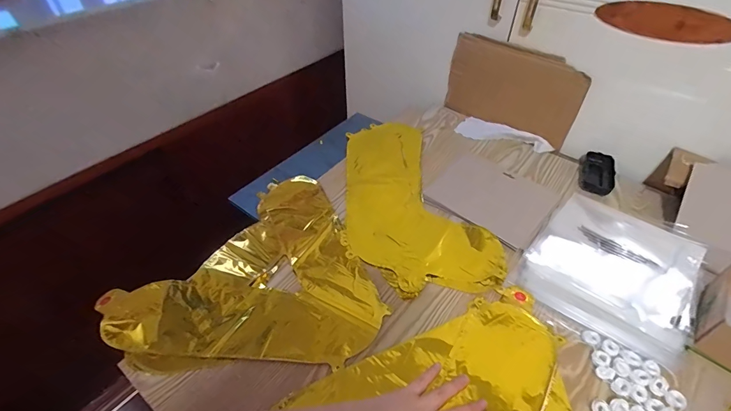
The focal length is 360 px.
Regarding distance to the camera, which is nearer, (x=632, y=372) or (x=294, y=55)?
(x=632, y=372)

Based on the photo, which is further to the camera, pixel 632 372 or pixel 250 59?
pixel 250 59

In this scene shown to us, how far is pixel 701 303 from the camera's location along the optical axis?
0.521 metres

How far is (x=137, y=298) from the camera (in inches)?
21.20

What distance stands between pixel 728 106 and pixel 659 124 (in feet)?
0.386

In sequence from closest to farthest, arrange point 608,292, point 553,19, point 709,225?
point 608,292 < point 709,225 < point 553,19

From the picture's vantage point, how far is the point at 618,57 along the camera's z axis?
0.839 meters

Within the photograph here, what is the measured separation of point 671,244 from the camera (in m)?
0.582

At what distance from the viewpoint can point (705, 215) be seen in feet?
1.985

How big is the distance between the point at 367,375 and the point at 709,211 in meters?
0.620

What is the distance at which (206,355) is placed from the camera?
1.563ft

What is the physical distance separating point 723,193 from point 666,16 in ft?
0.981

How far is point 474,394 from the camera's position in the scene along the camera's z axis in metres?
0.446

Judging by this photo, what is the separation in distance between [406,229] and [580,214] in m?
0.307

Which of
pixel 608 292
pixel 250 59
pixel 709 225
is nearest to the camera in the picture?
pixel 608 292

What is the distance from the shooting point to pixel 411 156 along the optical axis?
76.8 centimetres

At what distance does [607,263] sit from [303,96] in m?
0.852

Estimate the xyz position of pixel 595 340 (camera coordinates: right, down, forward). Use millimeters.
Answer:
(307, 180, 486)

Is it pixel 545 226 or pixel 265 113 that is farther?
pixel 265 113

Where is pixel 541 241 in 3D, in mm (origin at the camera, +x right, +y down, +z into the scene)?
(286, 58, 591)

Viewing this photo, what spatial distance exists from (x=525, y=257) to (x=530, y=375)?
17.7cm

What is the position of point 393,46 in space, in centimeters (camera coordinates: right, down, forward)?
(9.2, -51.5, 117.9)

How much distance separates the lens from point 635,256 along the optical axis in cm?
57.2
